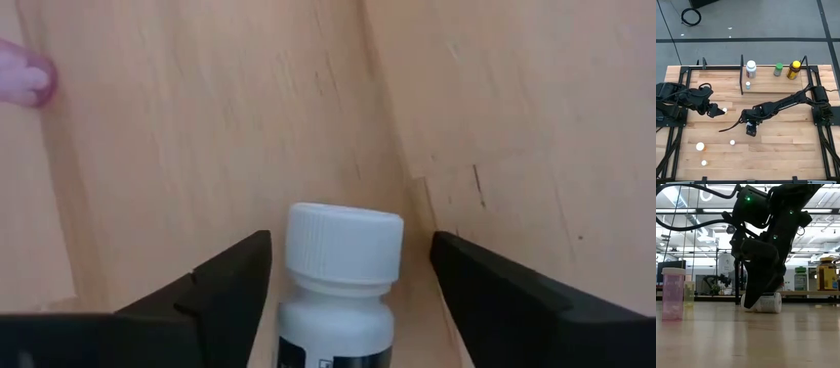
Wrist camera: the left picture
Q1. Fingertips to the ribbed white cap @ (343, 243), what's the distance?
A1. 2.6 centimetres.

